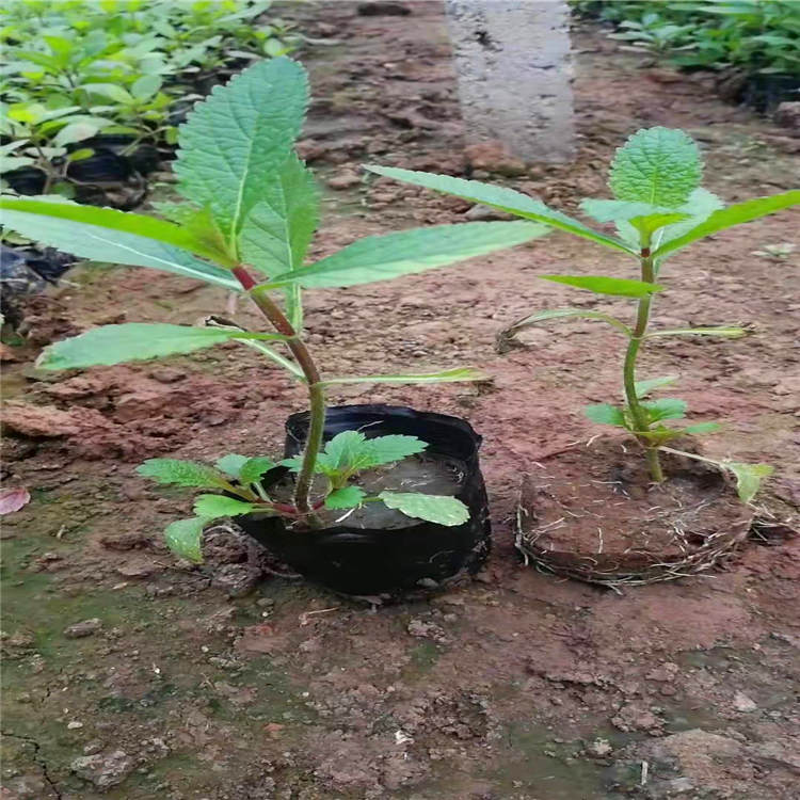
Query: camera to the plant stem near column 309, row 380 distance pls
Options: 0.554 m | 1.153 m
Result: 0.554 m
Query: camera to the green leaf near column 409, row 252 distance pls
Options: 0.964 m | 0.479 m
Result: 0.479 m
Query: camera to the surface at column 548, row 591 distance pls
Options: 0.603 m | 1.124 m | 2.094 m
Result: 0.603 m
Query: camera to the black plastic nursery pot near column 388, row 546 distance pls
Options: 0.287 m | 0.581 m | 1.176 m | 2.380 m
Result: 0.581 m
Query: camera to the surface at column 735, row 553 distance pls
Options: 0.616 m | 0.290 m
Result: 0.616 m
